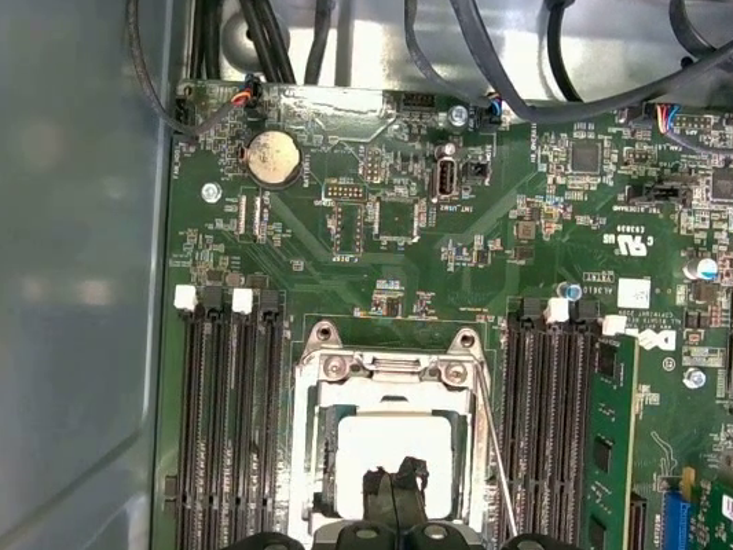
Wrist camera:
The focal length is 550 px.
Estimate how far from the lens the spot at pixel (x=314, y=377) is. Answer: 211mm
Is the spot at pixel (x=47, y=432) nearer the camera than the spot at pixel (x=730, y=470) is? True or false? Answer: true
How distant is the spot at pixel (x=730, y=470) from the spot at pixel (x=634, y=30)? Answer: 179mm
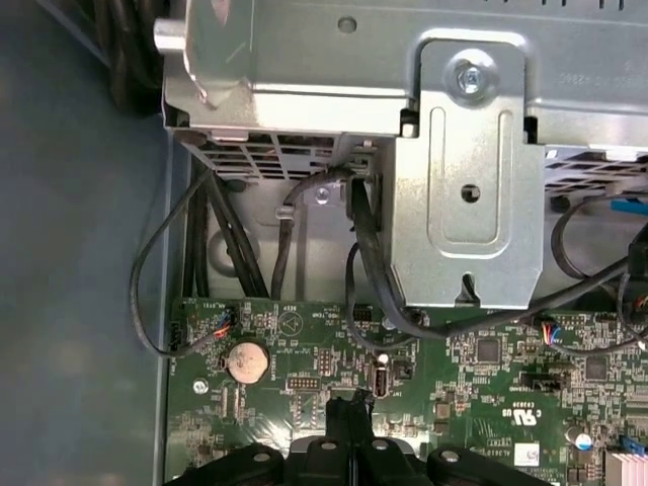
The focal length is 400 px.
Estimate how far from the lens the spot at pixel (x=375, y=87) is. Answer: 127mm
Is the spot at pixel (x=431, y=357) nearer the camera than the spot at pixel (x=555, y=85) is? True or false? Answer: false
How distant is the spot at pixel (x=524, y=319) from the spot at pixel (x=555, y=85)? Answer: 125mm
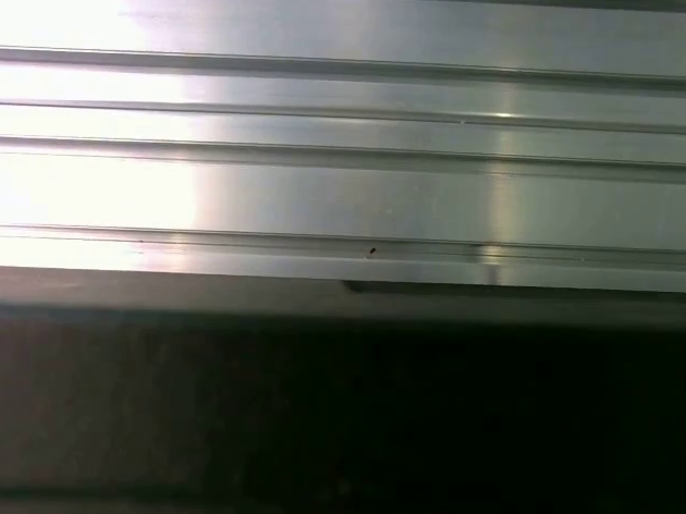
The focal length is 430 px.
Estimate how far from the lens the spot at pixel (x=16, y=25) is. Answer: 190mm
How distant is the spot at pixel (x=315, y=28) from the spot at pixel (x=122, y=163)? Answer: 107mm
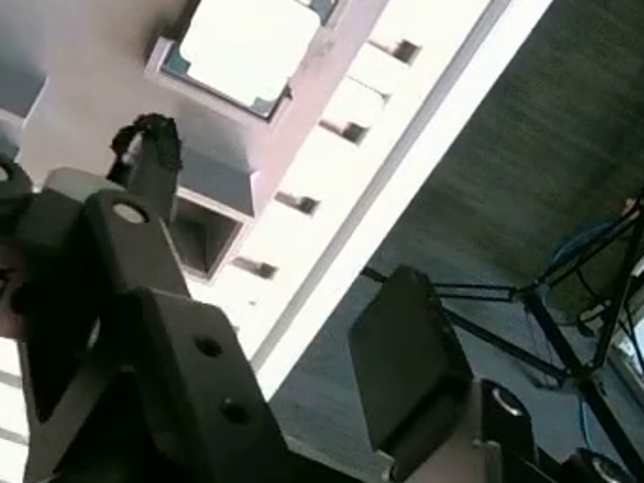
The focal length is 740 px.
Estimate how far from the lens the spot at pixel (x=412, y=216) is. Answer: 1338mm
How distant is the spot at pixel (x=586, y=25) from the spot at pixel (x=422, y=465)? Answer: 1194mm
